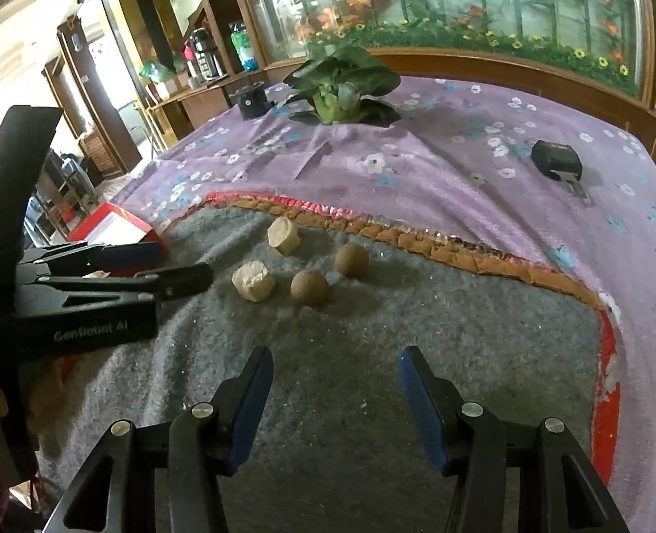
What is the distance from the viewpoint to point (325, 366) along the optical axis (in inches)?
5.98

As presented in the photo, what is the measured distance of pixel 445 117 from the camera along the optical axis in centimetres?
34.0

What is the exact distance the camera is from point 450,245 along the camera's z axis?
180mm

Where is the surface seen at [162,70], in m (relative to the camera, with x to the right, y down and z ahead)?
(-1.122, -1.347, 1.412)

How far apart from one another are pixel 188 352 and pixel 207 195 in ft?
0.650

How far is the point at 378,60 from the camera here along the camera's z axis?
0.966 ft

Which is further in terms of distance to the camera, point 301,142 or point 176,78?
point 176,78

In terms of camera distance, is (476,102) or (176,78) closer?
(476,102)

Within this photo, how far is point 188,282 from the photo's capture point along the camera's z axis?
150 millimetres

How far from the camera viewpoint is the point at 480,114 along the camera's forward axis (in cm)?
33.5

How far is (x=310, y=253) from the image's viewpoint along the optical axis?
20.6cm

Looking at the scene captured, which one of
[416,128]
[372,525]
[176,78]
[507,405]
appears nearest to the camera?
[372,525]

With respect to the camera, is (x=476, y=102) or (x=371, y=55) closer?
(x=371, y=55)

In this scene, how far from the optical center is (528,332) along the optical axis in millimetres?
132

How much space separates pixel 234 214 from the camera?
0.256 metres

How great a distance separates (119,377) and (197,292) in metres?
0.103

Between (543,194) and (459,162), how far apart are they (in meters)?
0.091

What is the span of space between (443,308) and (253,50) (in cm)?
158.1

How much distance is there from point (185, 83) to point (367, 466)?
2.228 metres

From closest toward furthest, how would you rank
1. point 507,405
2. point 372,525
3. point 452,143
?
point 372,525, point 507,405, point 452,143

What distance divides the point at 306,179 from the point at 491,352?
0.739 feet

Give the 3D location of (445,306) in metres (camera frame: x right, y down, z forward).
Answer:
(0.068, 0.022, 0.158)

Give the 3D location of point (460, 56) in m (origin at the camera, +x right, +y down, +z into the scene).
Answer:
(0.494, -0.806, 0.810)
